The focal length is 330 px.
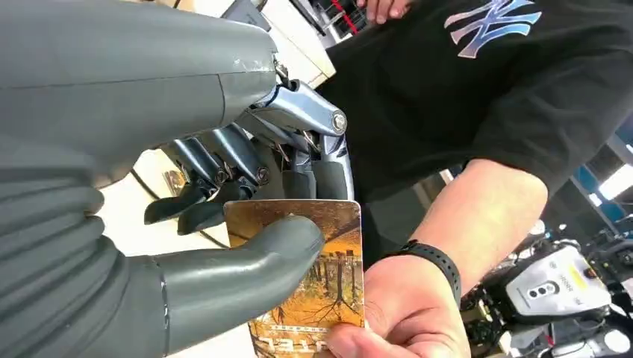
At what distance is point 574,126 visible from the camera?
0.371 metres

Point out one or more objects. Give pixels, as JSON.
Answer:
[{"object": "card", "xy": [313, 298]}]

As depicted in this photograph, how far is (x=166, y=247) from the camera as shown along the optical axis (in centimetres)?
38.2
